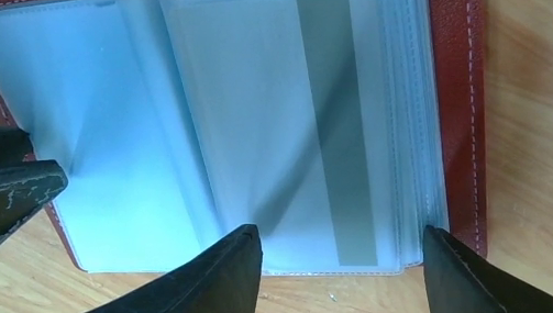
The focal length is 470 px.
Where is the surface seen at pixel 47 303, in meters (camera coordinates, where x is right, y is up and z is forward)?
(-0.101, -0.066, 0.223)

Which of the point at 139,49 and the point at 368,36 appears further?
the point at 139,49

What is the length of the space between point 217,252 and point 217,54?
5.5 cm

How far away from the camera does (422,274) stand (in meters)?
0.156

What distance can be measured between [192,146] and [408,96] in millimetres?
68

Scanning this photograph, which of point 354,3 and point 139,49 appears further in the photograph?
point 139,49

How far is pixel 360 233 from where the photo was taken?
0.483ft

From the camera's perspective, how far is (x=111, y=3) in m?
0.142

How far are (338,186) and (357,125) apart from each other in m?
0.021

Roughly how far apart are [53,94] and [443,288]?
133 mm

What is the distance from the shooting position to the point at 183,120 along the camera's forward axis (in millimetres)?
150

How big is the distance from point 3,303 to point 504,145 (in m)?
0.227

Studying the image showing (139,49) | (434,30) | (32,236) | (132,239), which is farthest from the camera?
(32,236)

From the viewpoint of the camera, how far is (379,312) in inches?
6.67

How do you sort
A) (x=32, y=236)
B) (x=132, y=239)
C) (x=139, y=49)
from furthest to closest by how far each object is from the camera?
(x=32, y=236) > (x=132, y=239) > (x=139, y=49)

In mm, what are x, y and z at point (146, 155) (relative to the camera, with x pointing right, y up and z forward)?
(-41, 0, 160)

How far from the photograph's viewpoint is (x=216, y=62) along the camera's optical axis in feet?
0.453

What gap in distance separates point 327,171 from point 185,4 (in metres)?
0.061

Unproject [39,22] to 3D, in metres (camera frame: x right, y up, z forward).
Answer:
(-0.069, 0.039, 0.152)

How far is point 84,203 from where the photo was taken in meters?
0.179

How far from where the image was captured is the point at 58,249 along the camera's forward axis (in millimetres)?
205

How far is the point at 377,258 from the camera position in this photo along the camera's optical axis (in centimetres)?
15.0
